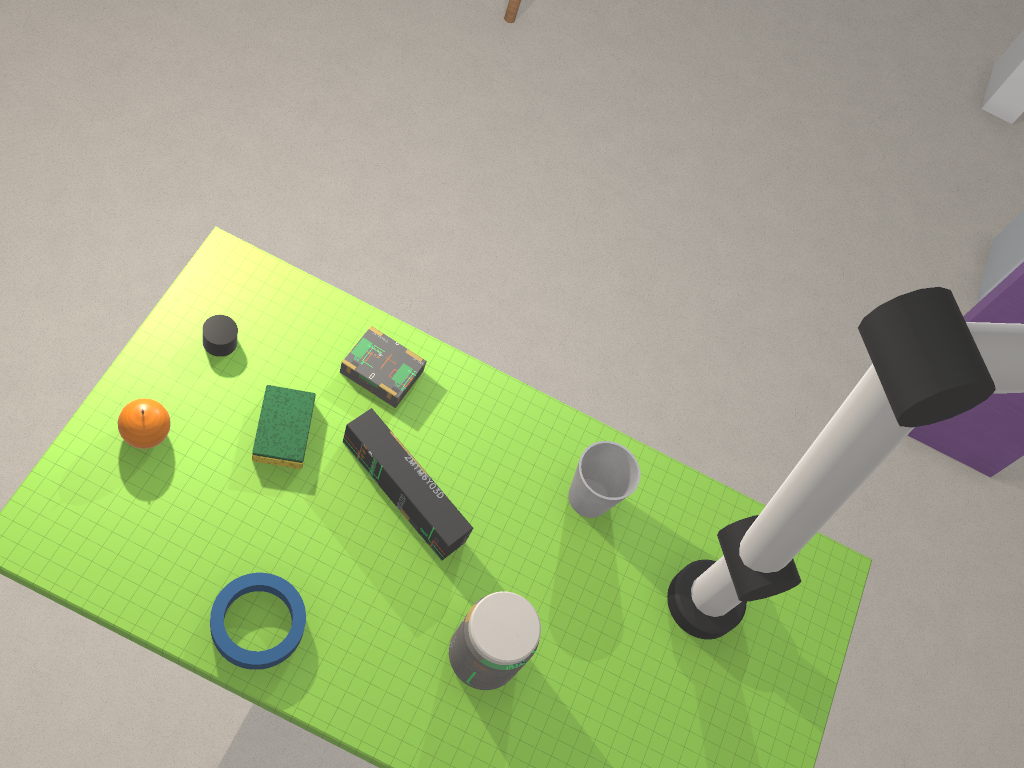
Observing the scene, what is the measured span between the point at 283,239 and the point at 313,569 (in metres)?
1.222

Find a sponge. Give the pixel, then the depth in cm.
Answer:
[283,427], 139.8 cm

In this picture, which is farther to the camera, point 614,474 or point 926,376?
point 614,474

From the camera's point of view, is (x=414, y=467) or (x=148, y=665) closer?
(x=414, y=467)

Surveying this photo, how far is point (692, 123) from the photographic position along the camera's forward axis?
284.6cm

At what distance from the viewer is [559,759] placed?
1314mm

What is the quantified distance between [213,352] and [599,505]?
519 mm

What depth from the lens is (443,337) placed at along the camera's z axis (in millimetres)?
2405

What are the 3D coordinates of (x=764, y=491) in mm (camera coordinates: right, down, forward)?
(529, 225, 2406)

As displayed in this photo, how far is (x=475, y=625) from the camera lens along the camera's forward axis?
4.059 ft

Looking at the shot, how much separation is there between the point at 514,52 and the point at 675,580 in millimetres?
1768

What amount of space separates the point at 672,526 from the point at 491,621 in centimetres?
34.0

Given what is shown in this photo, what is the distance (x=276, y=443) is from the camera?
138.7 cm

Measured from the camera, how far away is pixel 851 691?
224.2cm

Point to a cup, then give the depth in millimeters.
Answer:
(603, 477), 1472 millimeters

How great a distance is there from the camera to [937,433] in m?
2.502

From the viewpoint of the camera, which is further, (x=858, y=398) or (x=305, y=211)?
(x=305, y=211)

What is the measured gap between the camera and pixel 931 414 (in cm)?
83.4

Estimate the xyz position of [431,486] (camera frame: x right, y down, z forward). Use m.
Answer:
(-0.097, 0.123, 1.377)
